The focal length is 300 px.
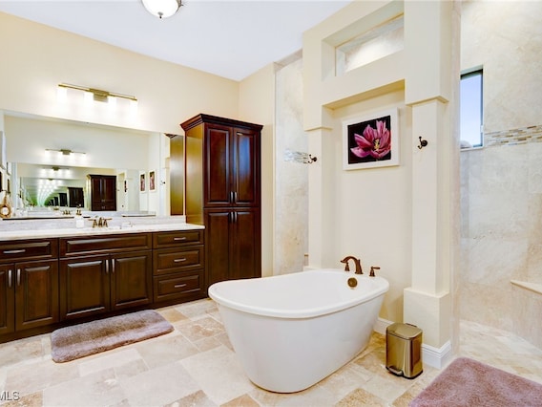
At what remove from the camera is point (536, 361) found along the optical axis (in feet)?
7.51

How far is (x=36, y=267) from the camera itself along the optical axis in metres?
2.45

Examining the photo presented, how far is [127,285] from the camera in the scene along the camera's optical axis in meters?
2.93

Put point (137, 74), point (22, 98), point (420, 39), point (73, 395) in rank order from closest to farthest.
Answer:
point (73, 395)
point (420, 39)
point (22, 98)
point (137, 74)

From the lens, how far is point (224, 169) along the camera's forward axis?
143 inches

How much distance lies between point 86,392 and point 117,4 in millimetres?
3116

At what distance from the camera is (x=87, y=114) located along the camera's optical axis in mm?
3227

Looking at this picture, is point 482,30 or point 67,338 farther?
point 482,30

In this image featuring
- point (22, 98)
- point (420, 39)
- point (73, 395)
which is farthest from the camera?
point (22, 98)

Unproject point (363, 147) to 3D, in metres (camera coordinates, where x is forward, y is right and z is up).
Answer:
(2.82, 0.85, 0.52)

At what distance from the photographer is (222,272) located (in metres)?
3.65

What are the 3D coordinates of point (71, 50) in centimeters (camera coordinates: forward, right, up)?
(308, -212, 162)

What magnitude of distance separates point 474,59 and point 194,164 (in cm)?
317

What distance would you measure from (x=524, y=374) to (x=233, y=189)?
3.03 m

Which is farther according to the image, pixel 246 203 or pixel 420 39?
pixel 246 203

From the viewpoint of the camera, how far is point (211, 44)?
3.39 meters

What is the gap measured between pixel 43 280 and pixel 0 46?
2.24 metres

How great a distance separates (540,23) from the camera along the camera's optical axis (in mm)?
2682

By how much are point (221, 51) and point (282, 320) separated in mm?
3159

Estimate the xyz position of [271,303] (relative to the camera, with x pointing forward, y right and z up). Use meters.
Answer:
(2.45, 0.00, -0.82)

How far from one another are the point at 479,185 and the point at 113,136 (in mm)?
3936

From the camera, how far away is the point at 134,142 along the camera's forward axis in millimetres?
3571

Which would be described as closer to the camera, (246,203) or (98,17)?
(98,17)
